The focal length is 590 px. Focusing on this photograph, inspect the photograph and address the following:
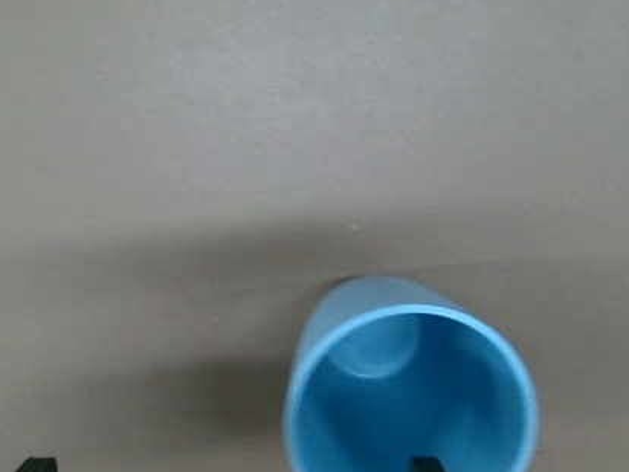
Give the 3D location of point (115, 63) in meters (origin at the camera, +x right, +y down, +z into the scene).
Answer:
(-0.091, -0.079, 0.265)

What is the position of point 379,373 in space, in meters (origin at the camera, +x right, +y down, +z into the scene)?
(0.031, 0.067, 0.292)

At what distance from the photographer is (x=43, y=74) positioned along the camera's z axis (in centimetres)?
26.4

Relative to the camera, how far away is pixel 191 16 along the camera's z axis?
26.4 centimetres

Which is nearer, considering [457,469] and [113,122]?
[457,469]

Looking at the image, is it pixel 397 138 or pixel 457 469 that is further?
pixel 397 138

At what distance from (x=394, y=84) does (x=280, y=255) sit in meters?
0.095

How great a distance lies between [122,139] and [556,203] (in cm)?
20.4

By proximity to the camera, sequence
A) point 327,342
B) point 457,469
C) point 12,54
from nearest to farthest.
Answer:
point 327,342 < point 457,469 < point 12,54

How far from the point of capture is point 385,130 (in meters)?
0.276

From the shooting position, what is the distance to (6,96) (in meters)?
0.265

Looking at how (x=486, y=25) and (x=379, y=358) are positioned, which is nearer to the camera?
(x=486, y=25)

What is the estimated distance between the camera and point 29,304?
0.280 meters

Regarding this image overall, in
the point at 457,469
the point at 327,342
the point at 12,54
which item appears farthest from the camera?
the point at 12,54

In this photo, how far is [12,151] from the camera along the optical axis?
0.269 m

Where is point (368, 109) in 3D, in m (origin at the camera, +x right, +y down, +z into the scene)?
(0.024, -0.058, 0.274)

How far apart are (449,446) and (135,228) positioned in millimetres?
168

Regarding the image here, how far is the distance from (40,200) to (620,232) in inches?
10.82

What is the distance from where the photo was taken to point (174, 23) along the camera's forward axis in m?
0.264

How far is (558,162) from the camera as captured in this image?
0.924 feet

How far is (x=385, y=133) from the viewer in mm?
276

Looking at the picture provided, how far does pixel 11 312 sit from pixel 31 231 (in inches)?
1.67

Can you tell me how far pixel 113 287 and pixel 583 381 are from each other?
0.235 metres
